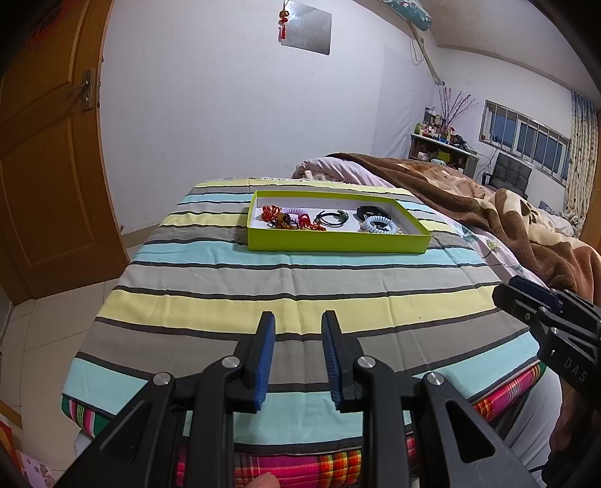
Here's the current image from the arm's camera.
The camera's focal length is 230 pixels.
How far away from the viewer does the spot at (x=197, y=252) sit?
About 28.8 centimeters
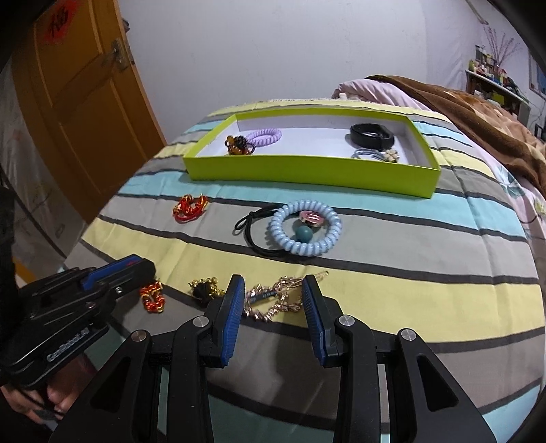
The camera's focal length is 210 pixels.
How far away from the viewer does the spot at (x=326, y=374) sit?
About 9.1 centimeters
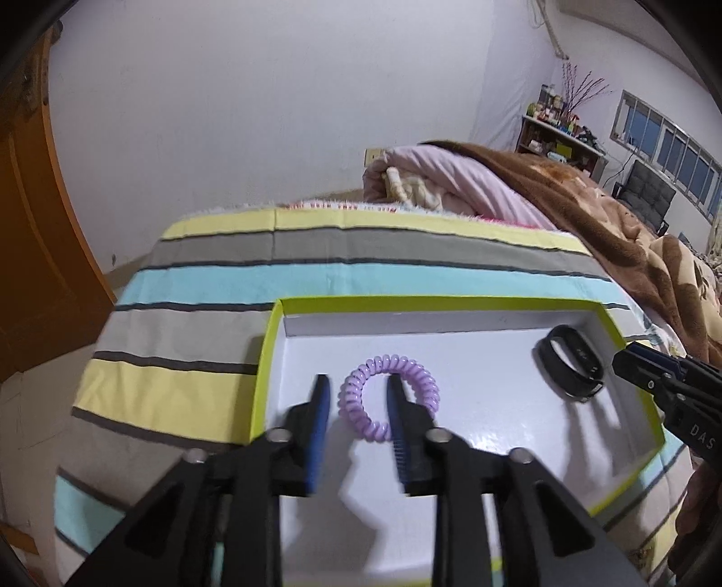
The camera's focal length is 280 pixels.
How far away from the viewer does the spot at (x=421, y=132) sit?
About 123.0 centimeters
